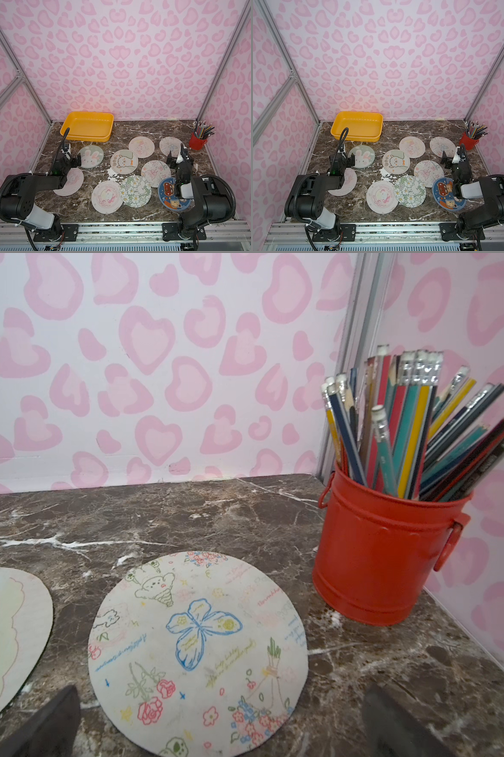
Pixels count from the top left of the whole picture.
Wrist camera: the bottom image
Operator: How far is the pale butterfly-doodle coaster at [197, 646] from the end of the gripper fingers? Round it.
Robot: It's 15 centimetres.
